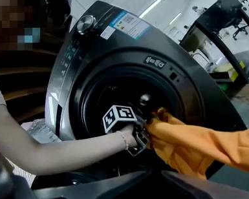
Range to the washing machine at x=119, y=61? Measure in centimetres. 29.9 cm
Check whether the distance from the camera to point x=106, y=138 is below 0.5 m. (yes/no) Yes
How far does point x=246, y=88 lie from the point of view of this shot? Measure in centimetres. 33.0 cm
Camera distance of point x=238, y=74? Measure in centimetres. 38.2 cm
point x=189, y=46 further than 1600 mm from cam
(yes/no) No
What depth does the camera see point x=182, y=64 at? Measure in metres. 0.244 m
